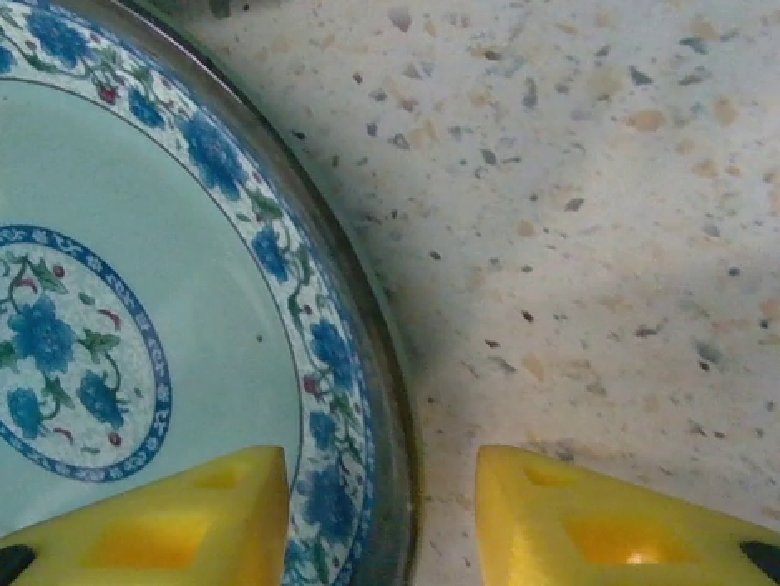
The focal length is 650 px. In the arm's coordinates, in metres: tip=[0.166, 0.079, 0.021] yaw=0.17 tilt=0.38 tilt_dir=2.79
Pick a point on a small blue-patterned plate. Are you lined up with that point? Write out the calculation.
Small blue-patterned plate: pixel (100, 294)
Where the gripper would land: (382, 476)
Error right in the image ≈ -0.057 m
Error up in the image ≈ 0.018 m
Image right, in the arm's axes = (cos(yaw), sin(yaw)) = (cos(0.17), sin(0.17)) = (0.986, 0.169)
Image up, in the arm's axes = (-sin(yaw), cos(yaw)) = (-0.169, 0.986)
Move = error right · image right + error up · image up = -0.057 · (0.986, 0.169) + 0.018 · (-0.169, 0.986) = (-0.059, 0.008) m
Goal = tip + move = (0.166, 0.079) + (-0.059, 0.008) = (0.107, 0.087) m
Distance to move = √((-0.059)² + 0.008²) = 0.060 m
Lined up (within 0.02 m)? 0.060 ≥ 0.02, so no
